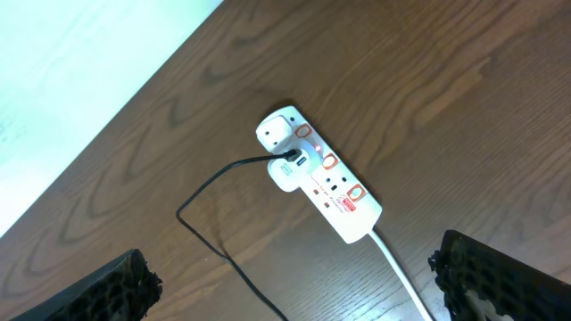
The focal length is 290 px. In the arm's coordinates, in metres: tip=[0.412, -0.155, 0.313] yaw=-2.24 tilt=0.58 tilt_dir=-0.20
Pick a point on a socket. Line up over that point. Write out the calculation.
Socket: pixel (343, 201)
Where the gripper would land: (348, 203)
Offset right in the picture ≈ -0.005 m
Offset up in the picture ≈ 0.003 m
Picture right, in the arm's axes = (cos(yaw), sin(yaw)) = (cos(-2.24), sin(-2.24)) = (-0.620, -0.784)
Picture up, in the arm's axes = (-sin(yaw), cos(yaw)) = (0.784, -0.620)
Move = offset right × picture right + offset up × picture up = -0.005 × (-0.620, -0.784) + 0.003 × (0.784, -0.620) = (0.005, 0.002) m
Target = tip + move = (0.412, -0.155) + (0.005, 0.002) = (0.417, -0.153) m
Length of the move = √(0.005² + 0.002²) = 0.005 m
Lined up already (within 0.02 m)? 0.005 < 0.02, so yes
